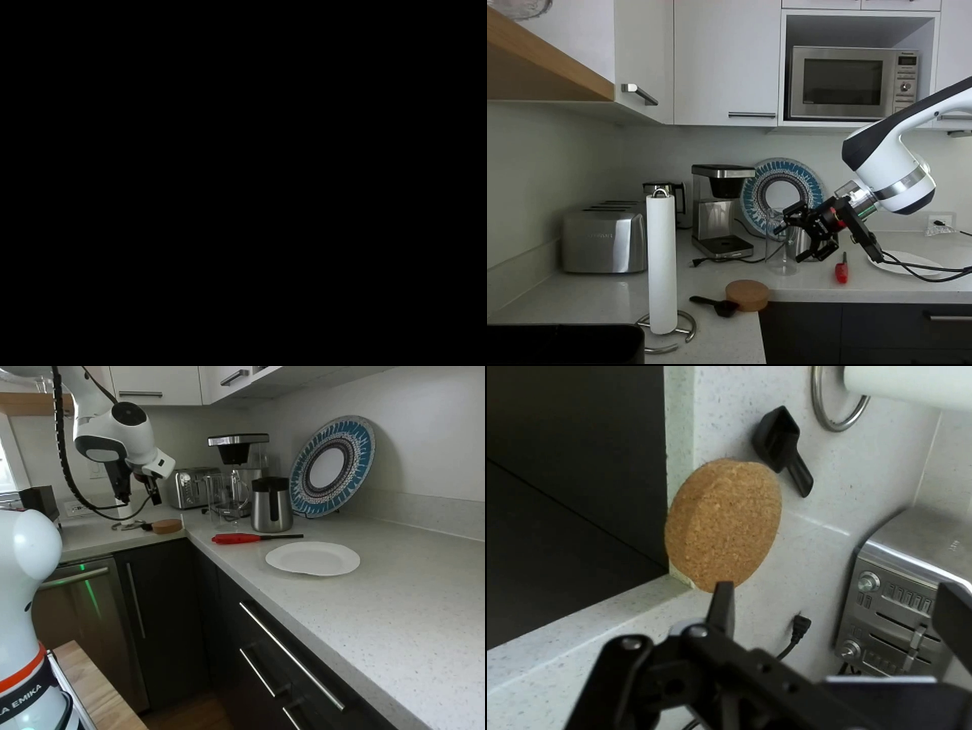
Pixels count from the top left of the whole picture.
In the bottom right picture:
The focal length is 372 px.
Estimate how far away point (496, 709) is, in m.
0.23
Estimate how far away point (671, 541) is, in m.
0.28
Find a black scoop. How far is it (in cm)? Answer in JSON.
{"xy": [778, 437], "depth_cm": 33.7}
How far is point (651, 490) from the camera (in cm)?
33.7
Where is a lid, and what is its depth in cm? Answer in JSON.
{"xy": [729, 523], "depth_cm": 28.6}
